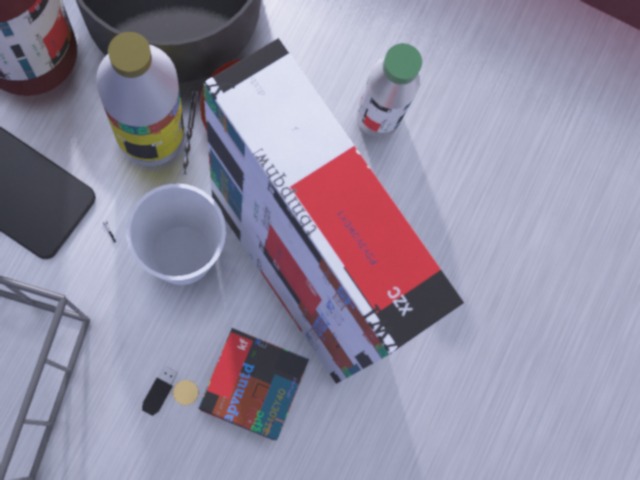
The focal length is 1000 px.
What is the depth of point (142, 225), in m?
0.813
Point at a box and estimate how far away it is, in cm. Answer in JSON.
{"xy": [317, 216], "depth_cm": 58.7}
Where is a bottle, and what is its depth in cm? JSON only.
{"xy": [141, 100], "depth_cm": 74.5}
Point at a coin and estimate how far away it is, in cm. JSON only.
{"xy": [185, 392], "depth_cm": 85.1}
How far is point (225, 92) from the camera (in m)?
0.597
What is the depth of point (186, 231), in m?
0.876
